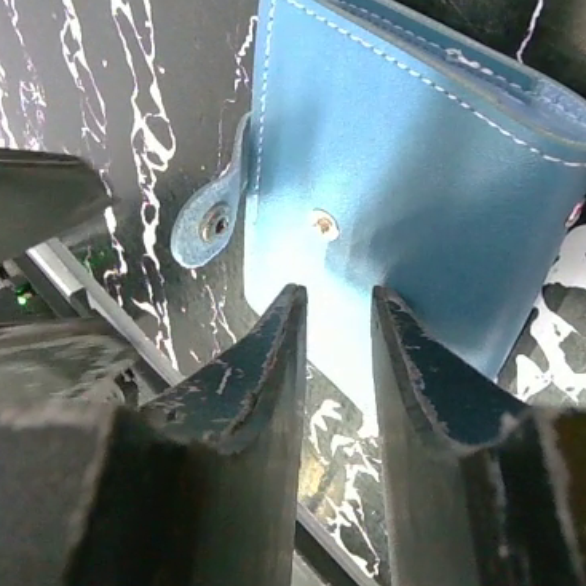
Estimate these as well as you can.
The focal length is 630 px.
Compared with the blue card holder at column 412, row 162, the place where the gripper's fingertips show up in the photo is lower.
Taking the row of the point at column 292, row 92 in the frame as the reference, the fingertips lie below it.
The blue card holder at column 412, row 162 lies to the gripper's right.
